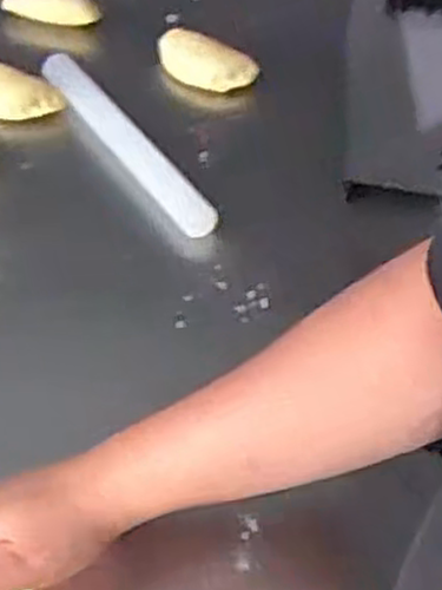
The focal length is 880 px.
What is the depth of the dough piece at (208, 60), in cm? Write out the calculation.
Endpoints: (157, 41), (255, 81)
Real span ≈ 8.9 cm
Span in the image = sqrt((255 - 157)^2 + (81 - 41)^2) = 106 px
Distance = focal length * real span / span in the image = 880 * 8.9 / 106 = 73.9 cm
